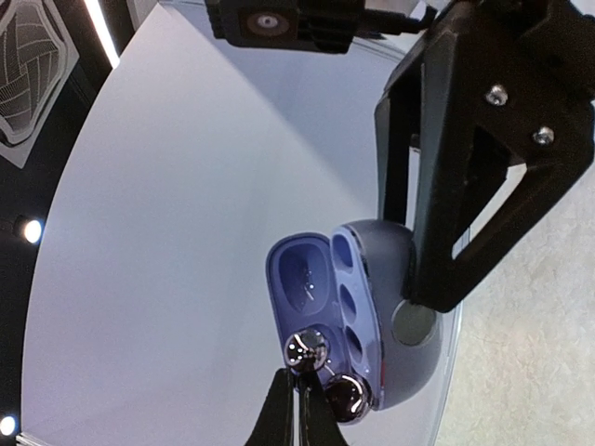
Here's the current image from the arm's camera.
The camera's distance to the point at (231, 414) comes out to fifty-four centimetres.
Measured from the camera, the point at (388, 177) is twelve centimetres away.
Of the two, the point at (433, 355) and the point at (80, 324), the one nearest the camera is the point at (433, 355).
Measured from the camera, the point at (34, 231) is one hundred sixty-nine centimetres away.
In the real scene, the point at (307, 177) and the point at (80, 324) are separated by fifty-seven centimetres, point to point.
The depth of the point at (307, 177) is sixty-seven centimetres.
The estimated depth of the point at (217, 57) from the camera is seventy centimetres.
